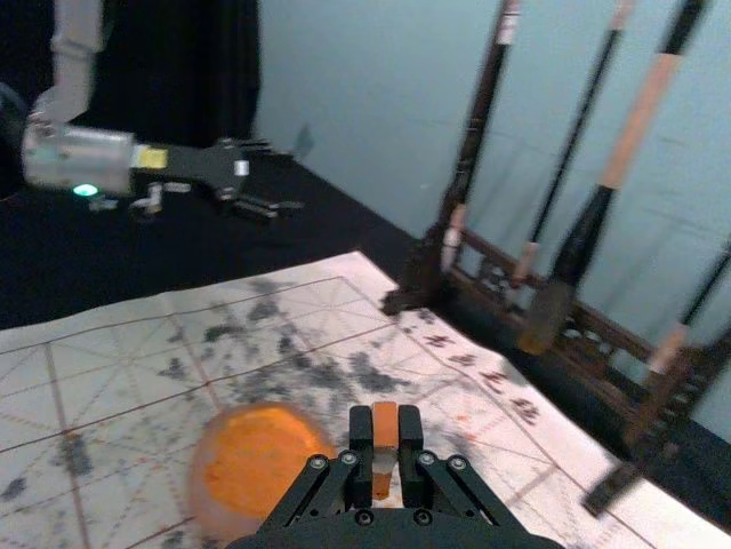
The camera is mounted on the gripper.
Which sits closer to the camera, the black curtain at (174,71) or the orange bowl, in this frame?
The orange bowl

